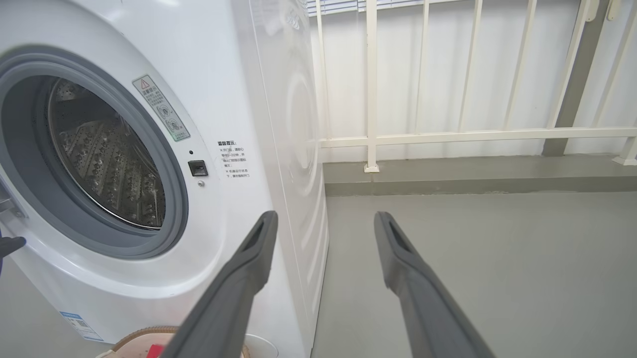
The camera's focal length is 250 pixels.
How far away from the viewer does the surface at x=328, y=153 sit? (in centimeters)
121.4
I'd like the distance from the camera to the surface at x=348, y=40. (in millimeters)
984
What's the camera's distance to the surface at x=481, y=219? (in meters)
0.889
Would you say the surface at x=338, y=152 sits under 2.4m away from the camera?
yep
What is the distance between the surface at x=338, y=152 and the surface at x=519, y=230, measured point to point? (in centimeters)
77.5
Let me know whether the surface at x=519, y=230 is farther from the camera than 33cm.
yep
